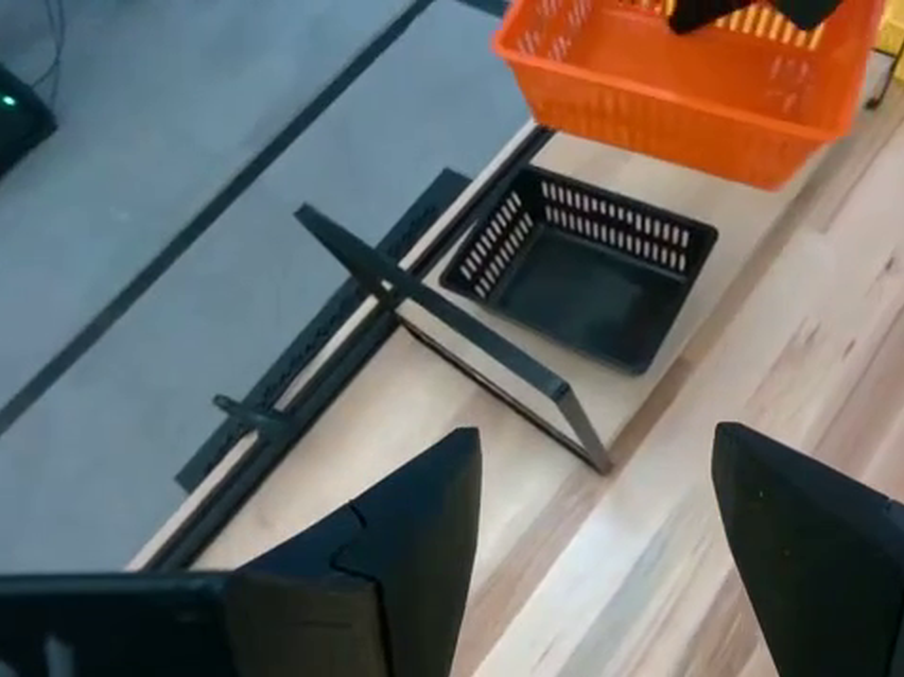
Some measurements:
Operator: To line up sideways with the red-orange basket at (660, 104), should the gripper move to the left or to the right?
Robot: right
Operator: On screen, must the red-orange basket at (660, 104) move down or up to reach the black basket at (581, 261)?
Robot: down
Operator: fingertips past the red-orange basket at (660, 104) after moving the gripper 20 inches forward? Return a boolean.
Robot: true
